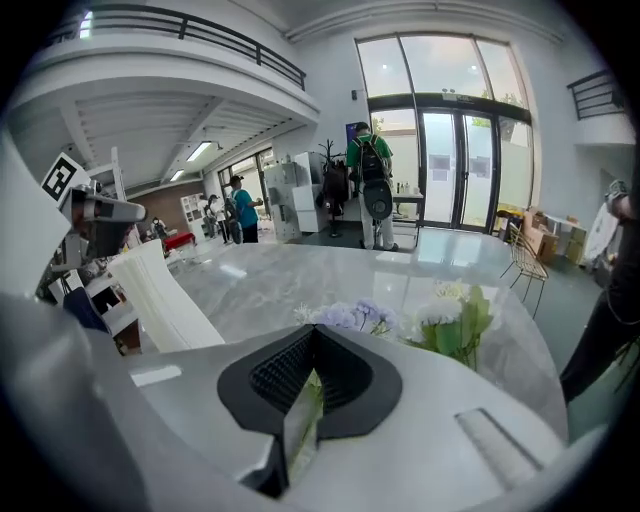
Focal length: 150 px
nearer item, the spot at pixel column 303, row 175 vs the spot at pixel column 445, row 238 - the spot at pixel column 445, row 238
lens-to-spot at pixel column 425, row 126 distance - 6.5 feet
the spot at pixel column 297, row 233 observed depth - 11.6 feet
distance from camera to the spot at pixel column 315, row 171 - 9.6 feet
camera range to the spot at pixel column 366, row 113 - 7.2 feet
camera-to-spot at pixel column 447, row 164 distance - 6.8 feet
